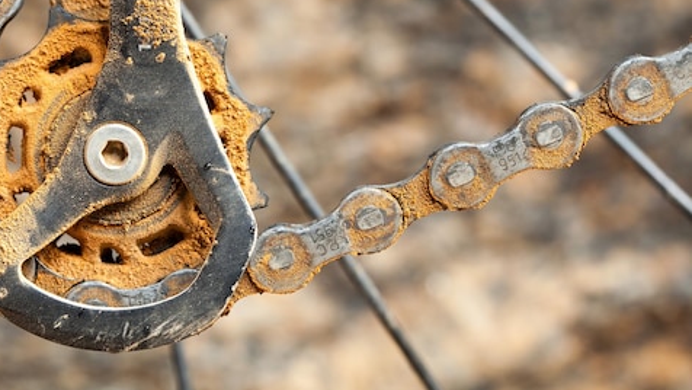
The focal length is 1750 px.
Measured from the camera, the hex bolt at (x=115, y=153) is 22.2 centimeters away.
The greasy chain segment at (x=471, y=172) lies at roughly 23.1 centimeters from the camera.
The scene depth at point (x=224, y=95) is 23.1 centimeters.
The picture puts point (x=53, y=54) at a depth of 23.2 centimeters.
